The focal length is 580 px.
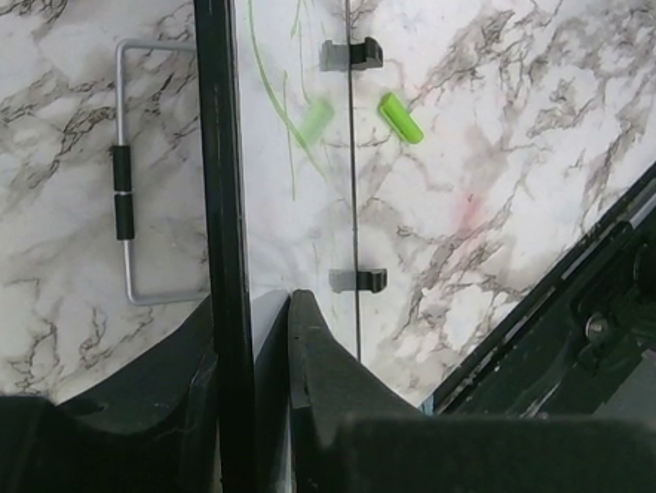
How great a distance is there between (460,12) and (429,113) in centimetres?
8.3

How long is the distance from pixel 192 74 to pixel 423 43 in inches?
7.14

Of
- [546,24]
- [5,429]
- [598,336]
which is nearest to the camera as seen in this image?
[5,429]

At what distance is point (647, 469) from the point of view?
0.112 feet

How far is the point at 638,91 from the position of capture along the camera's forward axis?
56.6 centimetres

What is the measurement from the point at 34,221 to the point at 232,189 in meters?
0.254

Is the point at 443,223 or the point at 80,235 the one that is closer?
the point at 80,235

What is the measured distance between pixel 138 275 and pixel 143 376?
26.6 cm

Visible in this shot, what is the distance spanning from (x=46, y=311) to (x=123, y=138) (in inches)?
4.18

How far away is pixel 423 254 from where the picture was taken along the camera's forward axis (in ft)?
1.473

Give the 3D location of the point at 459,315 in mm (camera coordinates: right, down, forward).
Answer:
(104, 55, 474)

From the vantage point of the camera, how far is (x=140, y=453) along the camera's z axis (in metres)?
0.051

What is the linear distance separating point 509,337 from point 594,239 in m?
0.131

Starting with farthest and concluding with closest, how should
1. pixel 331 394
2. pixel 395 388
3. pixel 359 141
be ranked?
pixel 395 388, pixel 359 141, pixel 331 394

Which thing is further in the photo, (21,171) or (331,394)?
(21,171)

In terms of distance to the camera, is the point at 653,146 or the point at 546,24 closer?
the point at 546,24

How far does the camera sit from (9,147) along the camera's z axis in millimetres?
295

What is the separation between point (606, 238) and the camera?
22.06 inches

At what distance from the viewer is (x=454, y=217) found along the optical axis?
0.462 metres

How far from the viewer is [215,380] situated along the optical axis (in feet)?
0.316

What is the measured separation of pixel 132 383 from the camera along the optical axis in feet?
0.271

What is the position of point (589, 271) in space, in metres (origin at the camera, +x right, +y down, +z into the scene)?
(0.239, 0.022, 0.551)

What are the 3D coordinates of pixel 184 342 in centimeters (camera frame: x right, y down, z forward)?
(-2.5, 1.7, 10.1)
